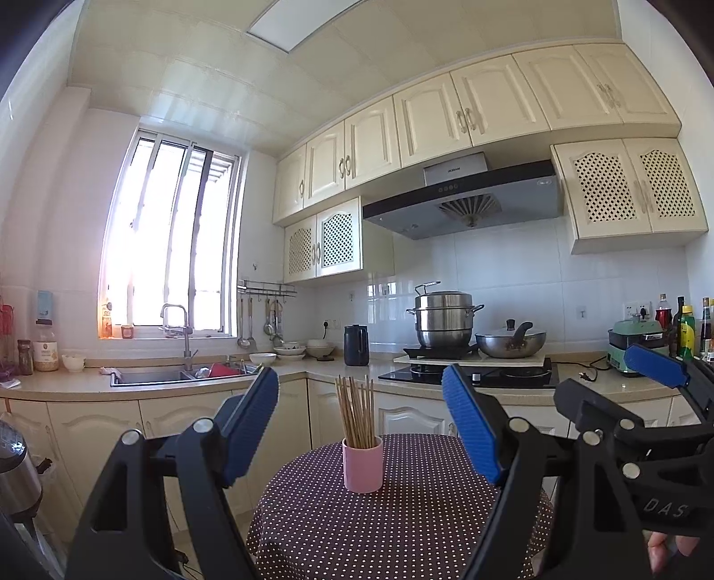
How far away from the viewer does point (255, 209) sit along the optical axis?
5.769 feet

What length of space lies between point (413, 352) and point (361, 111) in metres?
1.381

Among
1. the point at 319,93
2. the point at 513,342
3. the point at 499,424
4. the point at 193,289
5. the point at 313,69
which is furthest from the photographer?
the point at 193,289

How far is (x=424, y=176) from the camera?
4.008 feet

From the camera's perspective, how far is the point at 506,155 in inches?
37.70

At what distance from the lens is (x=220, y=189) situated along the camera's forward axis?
64.84 inches

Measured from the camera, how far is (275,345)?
5.859 ft

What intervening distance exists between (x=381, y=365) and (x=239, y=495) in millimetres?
1005

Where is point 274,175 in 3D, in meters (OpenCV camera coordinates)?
(-0.649, -0.950, 1.886)

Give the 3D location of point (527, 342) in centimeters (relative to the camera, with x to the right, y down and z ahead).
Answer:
(60.1, 15.5, 84.3)

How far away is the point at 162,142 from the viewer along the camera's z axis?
125.0cm

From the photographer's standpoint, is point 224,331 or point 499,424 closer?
point 499,424

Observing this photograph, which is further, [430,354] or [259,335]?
[259,335]

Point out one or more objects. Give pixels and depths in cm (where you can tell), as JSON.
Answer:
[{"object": "range hood", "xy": [464, 201]}, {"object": "steel steamer pot", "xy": [444, 319], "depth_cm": 109.7}, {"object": "round table", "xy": [402, 536]}, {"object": "counter", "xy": [67, 388]}, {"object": "black kettle", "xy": [356, 344], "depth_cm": 145.9}, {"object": "window", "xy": [174, 241]}]

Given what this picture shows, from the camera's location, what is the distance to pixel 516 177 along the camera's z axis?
78.9cm

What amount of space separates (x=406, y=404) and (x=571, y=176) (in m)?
1.125

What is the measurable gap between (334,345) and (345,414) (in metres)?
1.426

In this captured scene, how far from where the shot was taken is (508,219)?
3.898ft
